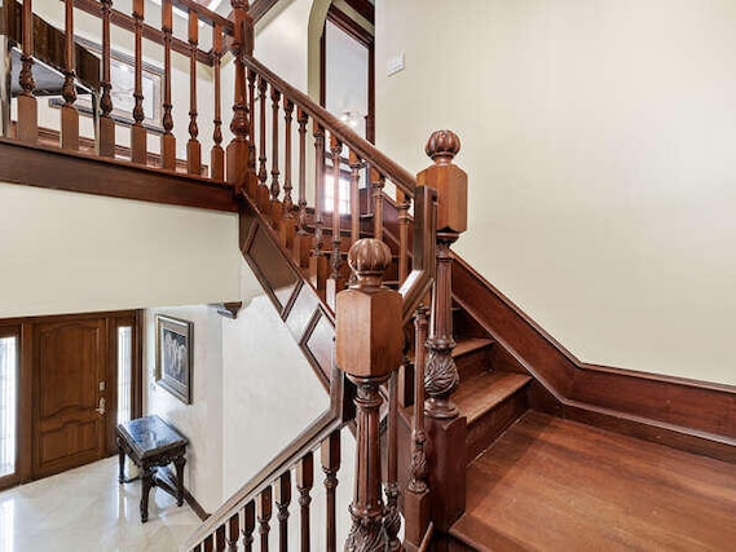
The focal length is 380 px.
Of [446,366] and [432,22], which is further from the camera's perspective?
[432,22]

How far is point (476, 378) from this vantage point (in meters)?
1.77

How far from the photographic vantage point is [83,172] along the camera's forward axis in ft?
4.83

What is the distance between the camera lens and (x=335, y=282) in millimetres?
1495

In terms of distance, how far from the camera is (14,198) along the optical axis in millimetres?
1334

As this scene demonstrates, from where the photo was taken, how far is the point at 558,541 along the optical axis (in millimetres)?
953

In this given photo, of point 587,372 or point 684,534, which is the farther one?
point 587,372

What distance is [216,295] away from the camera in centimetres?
194

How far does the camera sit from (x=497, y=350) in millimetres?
1908

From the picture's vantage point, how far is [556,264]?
5.93 ft

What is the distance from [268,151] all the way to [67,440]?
3982 mm

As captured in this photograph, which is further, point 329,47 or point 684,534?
point 329,47

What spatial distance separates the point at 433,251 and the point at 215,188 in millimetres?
1293

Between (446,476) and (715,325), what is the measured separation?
122cm

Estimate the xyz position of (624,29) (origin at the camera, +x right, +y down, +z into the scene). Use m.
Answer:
(1.07, -1.04, 1.59)

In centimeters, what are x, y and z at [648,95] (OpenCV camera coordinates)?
(114, -73, 154)

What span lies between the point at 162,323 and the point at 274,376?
250 cm

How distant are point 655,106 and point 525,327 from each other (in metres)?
1.06

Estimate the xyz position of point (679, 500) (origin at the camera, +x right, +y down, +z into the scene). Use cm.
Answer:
(92, 67, 112)

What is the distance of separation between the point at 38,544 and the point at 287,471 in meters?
3.69

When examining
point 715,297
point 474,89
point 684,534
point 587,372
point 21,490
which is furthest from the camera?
point 21,490

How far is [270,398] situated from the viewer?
2043mm

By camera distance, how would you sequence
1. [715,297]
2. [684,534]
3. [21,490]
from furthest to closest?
[21,490], [715,297], [684,534]
